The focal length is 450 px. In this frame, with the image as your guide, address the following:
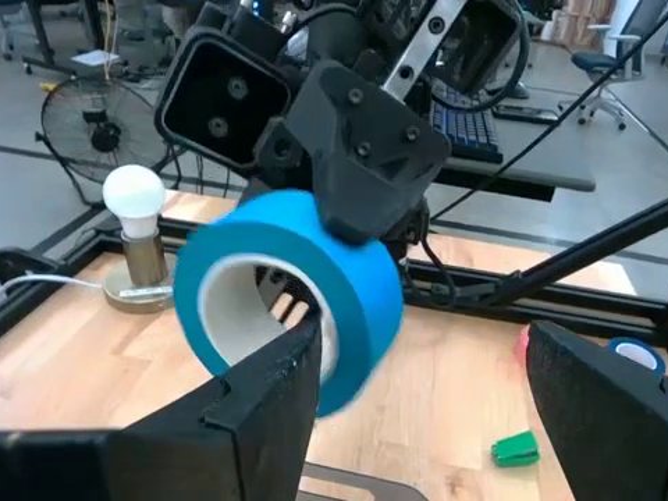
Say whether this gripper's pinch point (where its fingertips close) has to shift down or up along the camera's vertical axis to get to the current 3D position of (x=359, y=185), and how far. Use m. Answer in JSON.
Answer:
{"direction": "up", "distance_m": 0.038}

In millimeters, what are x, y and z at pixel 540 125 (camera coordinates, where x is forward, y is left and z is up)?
(994, -476, 287)

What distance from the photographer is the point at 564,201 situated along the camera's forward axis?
2.537m

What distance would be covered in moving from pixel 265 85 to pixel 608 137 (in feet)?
13.807

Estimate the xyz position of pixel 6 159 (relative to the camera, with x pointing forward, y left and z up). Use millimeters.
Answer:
(2788, 1880, 526)

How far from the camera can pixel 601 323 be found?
0.513 meters

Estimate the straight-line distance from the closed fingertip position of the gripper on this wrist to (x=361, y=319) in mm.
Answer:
16

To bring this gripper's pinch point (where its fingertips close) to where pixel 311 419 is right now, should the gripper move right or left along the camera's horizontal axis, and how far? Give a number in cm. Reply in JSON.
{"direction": "left", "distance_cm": 2.6}

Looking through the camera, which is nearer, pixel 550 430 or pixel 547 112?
pixel 550 430

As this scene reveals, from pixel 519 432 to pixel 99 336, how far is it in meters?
0.436

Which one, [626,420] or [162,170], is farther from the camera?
[162,170]

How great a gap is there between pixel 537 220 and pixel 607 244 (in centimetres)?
203.9

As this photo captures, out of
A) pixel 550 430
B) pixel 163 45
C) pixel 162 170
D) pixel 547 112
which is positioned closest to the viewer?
pixel 550 430

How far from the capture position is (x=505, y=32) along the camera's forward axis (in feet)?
0.552

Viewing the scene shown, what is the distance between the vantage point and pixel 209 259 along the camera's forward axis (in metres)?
0.117

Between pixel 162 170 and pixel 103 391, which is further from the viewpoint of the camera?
pixel 162 170

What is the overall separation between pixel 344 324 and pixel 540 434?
392mm

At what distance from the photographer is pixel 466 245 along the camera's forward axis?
667mm

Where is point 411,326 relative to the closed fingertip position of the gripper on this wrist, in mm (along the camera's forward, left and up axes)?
(418, -71, -69)

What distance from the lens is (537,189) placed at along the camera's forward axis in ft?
2.603

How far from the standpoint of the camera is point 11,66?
14.071ft

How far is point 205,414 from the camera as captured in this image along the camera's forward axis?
65mm

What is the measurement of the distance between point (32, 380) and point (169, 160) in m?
2.314

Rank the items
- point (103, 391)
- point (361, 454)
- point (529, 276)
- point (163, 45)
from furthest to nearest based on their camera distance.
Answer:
point (163, 45)
point (529, 276)
point (103, 391)
point (361, 454)

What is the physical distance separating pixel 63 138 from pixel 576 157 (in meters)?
2.357

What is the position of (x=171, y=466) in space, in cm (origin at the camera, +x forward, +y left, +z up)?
(4.6, 1.6, -2.2)

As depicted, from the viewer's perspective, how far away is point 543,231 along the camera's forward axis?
2.230 meters
